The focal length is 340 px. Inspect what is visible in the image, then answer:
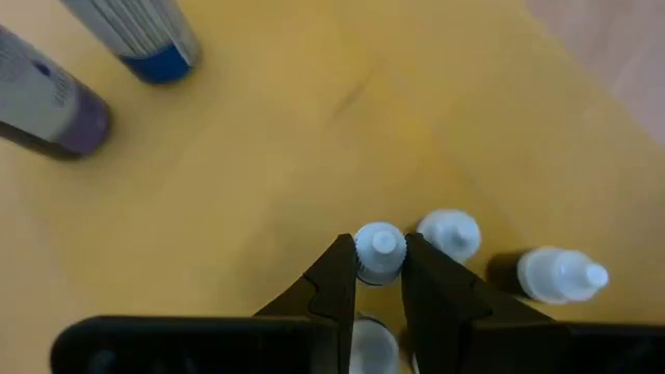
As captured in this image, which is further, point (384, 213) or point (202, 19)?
point (202, 19)

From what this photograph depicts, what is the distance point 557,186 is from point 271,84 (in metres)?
0.137

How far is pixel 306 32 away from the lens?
6.46 inches

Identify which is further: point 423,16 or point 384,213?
point 423,16

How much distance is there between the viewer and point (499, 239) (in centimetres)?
14.2

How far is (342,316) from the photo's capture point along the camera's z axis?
0.066 metres

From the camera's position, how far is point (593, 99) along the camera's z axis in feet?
0.522

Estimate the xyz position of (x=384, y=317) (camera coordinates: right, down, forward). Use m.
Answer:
(0.019, 0.049, 0.131)

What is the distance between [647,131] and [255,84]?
18.5 cm

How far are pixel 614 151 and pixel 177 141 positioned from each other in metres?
0.199

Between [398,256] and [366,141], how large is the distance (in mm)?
72

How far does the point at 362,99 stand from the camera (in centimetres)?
15.6

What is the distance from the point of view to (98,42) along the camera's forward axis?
160mm

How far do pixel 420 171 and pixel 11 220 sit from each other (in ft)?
0.566

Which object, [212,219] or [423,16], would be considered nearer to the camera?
[212,219]

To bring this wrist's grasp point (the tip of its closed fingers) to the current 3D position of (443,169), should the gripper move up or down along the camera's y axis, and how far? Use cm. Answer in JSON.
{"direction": "up", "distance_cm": 2.8}

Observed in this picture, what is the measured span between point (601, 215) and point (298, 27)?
6.44 inches

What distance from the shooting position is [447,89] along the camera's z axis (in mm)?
158

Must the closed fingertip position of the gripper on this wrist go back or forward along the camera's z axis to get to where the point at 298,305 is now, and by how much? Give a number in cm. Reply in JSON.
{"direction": "back", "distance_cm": 4.9}

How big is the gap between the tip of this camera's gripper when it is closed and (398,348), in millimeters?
41

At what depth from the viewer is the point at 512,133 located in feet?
0.505

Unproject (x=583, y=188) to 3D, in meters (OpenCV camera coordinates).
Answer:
(0.110, -0.001, 0.148)

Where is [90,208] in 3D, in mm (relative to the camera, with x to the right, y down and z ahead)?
(-103, 7, 141)

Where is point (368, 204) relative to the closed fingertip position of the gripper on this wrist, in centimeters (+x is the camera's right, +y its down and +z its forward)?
(0.4, -1.3, 3.4)

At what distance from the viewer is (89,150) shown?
144 millimetres
